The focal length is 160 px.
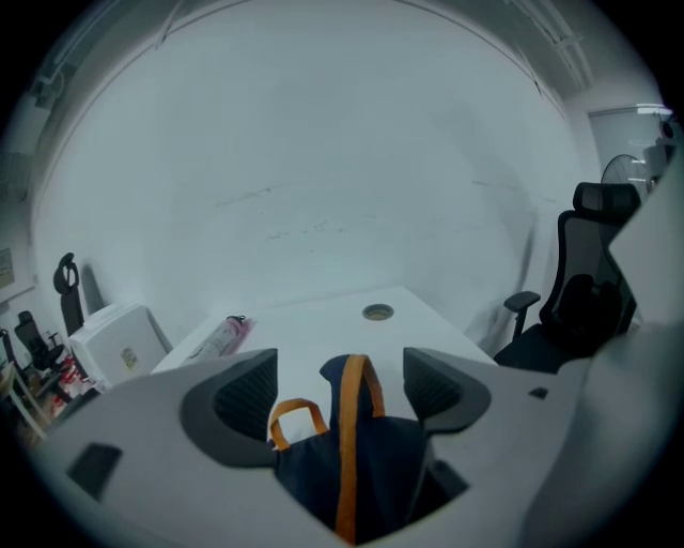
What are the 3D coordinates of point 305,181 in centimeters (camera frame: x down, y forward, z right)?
(-23.0, 36.3, -9.9)

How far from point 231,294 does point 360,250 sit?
395mm

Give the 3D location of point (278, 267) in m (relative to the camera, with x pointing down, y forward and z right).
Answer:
(-0.017, 0.413, -0.178)

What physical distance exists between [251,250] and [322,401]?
1.252 ft

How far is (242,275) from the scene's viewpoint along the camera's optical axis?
0.403m

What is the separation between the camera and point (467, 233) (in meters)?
0.467

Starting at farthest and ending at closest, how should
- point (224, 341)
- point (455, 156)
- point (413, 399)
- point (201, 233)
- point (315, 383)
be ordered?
1. point (455, 156)
2. point (201, 233)
3. point (224, 341)
4. point (315, 383)
5. point (413, 399)

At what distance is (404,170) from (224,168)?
0.482 metres

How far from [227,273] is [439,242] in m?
0.641

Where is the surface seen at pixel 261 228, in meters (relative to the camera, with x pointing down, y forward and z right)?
(-0.116, 0.379, -0.215)

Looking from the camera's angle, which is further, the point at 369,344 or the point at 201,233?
the point at 201,233

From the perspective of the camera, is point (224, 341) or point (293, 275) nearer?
point (224, 341)

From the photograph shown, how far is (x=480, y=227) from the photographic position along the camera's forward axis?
18.46 inches

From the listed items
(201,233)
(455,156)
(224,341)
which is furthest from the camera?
(455,156)

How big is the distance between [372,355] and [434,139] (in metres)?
0.597

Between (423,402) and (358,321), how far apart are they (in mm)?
264

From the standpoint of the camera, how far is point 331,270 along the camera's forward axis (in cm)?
43.7

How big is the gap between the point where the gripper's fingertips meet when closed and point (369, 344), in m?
0.169

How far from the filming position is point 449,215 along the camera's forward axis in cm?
44.0

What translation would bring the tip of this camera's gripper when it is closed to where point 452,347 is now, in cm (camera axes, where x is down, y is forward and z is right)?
(6.5, 10.7, 16.4)

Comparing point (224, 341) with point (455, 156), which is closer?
point (224, 341)

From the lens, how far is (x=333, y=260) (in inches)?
16.97

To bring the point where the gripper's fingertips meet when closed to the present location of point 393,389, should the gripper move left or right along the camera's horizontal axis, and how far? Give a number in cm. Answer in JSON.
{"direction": "right", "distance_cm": 5.3}

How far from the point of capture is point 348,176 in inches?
14.73

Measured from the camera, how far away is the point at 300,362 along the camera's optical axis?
0.235m

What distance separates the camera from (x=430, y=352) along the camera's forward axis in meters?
0.078

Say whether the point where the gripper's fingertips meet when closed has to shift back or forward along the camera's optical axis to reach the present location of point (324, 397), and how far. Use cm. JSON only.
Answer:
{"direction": "forward", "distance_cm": 6.2}
